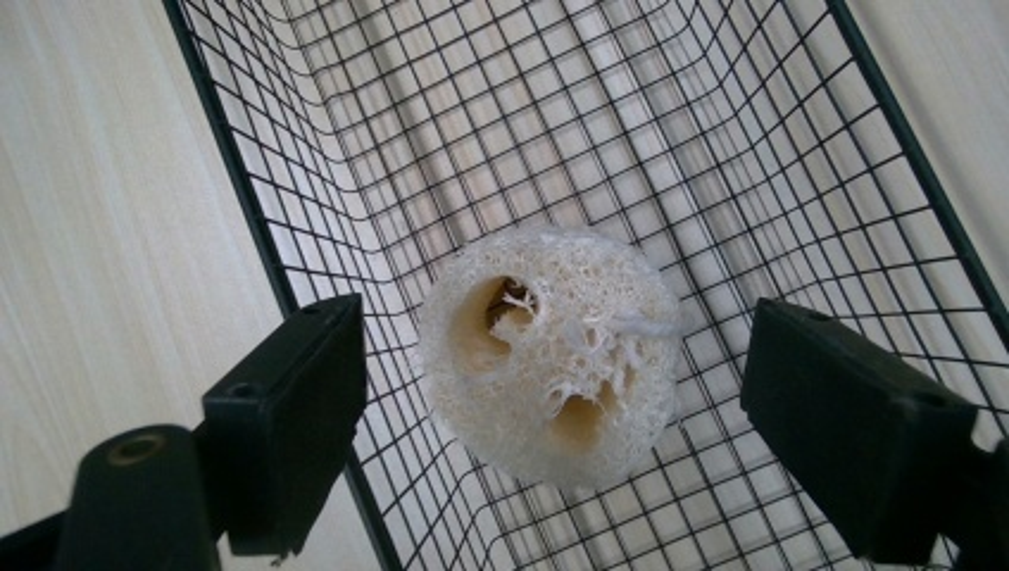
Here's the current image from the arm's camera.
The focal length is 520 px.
The estimated width of the pale loofah slice is 0.057 meters.
The distance between the lens and the pale loofah slice is 0.116 meters.
